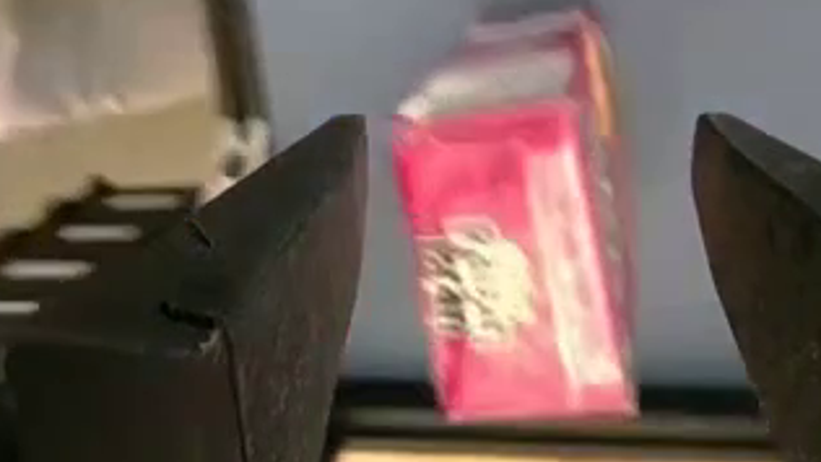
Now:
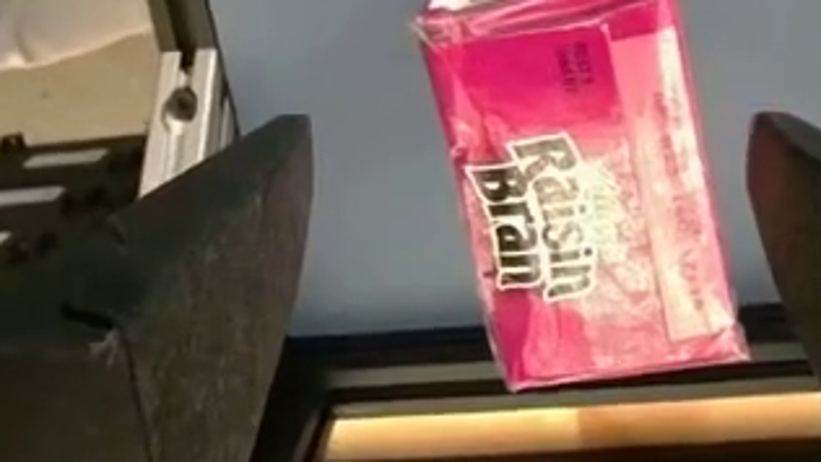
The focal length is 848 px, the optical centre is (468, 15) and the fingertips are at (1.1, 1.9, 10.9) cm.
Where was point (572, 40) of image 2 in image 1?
[502, 148]
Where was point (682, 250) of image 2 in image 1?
[576, 318]
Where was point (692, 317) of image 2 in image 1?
[586, 372]
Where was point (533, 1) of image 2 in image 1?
[475, 114]
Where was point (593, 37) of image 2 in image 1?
[517, 147]
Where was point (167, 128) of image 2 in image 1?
[218, 184]
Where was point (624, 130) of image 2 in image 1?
[536, 221]
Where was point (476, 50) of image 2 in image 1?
[430, 150]
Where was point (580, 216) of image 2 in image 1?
[501, 284]
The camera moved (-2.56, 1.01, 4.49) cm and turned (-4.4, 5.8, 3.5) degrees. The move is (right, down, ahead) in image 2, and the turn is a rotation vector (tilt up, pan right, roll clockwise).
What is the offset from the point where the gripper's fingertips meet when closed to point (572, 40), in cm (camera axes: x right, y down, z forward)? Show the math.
Match in image 1: (502, 148)
Lens distortion: small
Corrected for the turn = (502, 148) rotated by (4.4, -5.8, -3.5) degrees = (422, 82)
Disparity in x = 422 − 572 = -150 px
Pixels from centre = 422 − 468 = -46 px
Depth = (focal length × move right − pixels from centre × move ahead) / disparity = (848 × (-2.56) − (-46) × 4.49) / (-150) = (-2170.88 − (-206.54)) / (-150) = -1964.34 / (-150) = 13.1 cm
Right of the camera = (x − centre x) × depth / focal length = (572 − 468) × 13.1 / 848 = 1.6 cm
Down from the camera = (y − centre y) × depth / focal length = (40 − 15) × 13.1 / 848 = 0.4 cm
Offset = (right, down, depth) − fingertips = (1.6, 0.4, 13.1) − (1.1, 1.9, 10.9) = (0.5, -1.5, 2.2) cm
Would the fingertips close on that exact spot? no
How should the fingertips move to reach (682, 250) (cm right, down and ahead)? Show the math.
Match in image 1: (576, 318)
Lens distortion: small
Corrected for the turn = (576, 318) rotated by (4.4, -5.8, -3.5) degrees = (504, 240)
Disparity in x = 504 − 682 = -178 px
Pixels from centre = 504 − 468 = 36 px
Depth = (focal length × move right − pixels from centre × move ahead) / disparity = (848 × (-2.56) − 36 × 4.49) / (-178) = (-2170.88 − 161.64) / (-178) = -2332.52 / (-178) = 13.1 cm
Right of the camera = (x − centre x) × depth / focal length = (682 − 468) × 13.1 / 848 = 3.3 cm
Down from the camera = (y − centre y) × depth / focal length = (250 − 15) × 13.1 / 848 = 3.6 cm
Offset = (right, down, depth) − fingertips = (3.3, 3.6, 13.1) − (1.1, 1.9, 10.9) = (2.2, 1.7, 2.2) cm
Would the fingertips close on that exact spot? no
